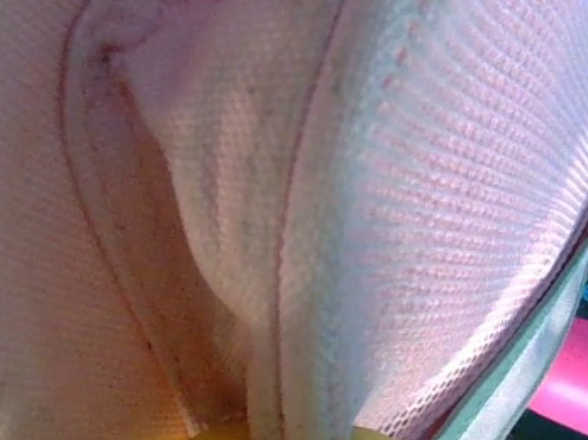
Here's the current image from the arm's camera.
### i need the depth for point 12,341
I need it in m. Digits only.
0.071

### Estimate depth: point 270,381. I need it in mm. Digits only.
66

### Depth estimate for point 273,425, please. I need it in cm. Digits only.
6.7

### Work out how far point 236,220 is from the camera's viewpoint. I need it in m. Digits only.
0.066

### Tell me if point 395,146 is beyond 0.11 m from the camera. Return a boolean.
false

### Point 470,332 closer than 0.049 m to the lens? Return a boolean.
false

